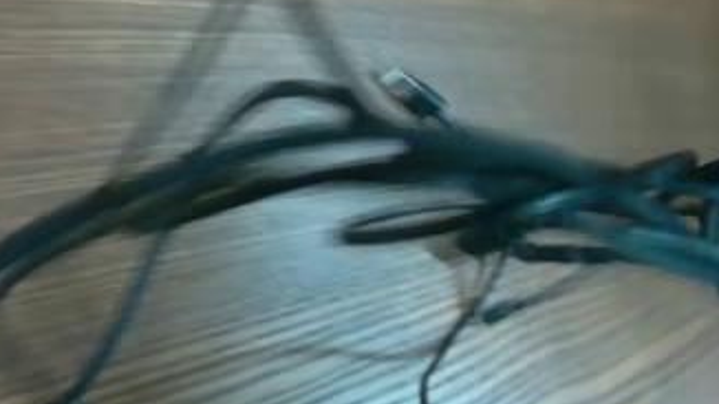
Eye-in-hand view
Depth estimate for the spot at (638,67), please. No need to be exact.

around 47 centimetres

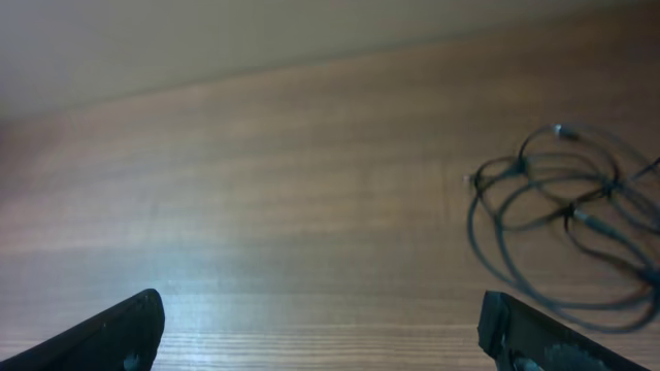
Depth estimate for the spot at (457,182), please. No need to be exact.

around 44 centimetres

